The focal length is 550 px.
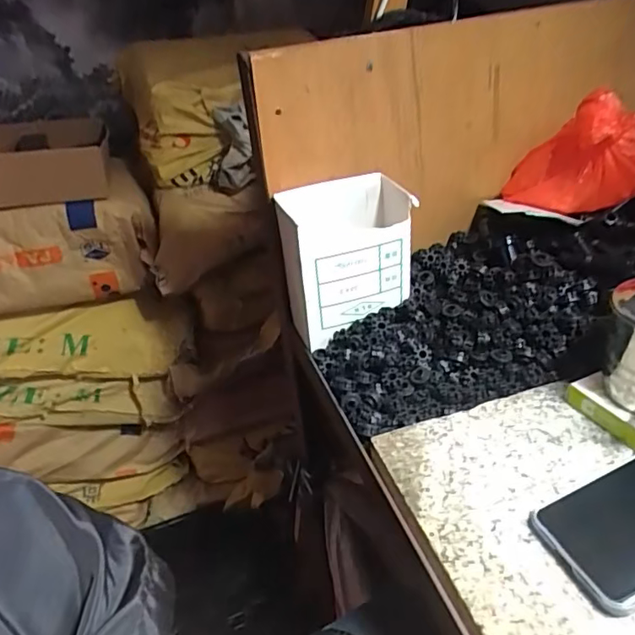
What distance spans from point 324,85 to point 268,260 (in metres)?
0.510

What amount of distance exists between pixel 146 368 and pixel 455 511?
2.617ft

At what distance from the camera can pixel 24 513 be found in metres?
0.267

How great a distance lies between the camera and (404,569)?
2.473 ft

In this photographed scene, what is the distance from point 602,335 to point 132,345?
84.2cm

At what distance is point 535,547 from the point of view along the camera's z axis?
1.128ft

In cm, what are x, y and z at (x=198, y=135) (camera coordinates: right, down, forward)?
(-21.2, -32.3, 97.3)

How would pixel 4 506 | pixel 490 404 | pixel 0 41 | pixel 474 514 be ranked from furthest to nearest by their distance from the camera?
pixel 0 41 → pixel 490 404 → pixel 474 514 → pixel 4 506

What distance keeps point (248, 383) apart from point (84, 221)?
463 mm

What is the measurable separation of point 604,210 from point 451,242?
16.1 cm

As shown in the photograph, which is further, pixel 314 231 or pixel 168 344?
pixel 168 344

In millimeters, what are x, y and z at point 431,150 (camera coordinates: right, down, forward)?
(118, -173, 570)

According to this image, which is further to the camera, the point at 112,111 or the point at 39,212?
the point at 112,111

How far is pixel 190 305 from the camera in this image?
1.066 meters

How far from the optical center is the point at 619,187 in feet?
1.849

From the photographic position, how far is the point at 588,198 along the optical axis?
57.5 cm

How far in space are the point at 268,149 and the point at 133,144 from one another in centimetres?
88.1

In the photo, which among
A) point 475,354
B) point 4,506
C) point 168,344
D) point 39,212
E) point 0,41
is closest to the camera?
point 4,506

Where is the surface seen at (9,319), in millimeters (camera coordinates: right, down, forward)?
(-563, 4, 1003)

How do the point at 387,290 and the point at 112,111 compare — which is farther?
the point at 112,111

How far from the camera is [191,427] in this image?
1.224m

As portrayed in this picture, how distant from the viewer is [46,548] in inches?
10.47

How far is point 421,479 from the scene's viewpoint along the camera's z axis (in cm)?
40.1
